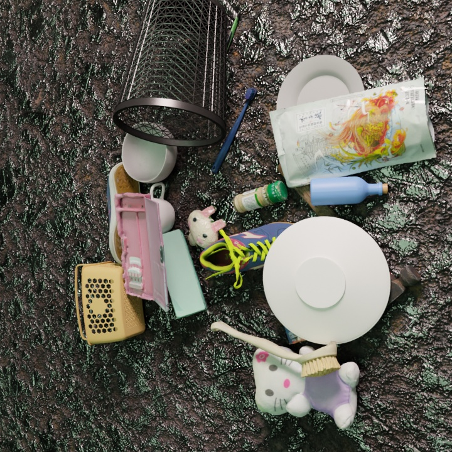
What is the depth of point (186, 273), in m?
1.234
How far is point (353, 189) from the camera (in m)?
0.989
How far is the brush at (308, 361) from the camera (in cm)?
106.3
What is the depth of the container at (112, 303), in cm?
134.7
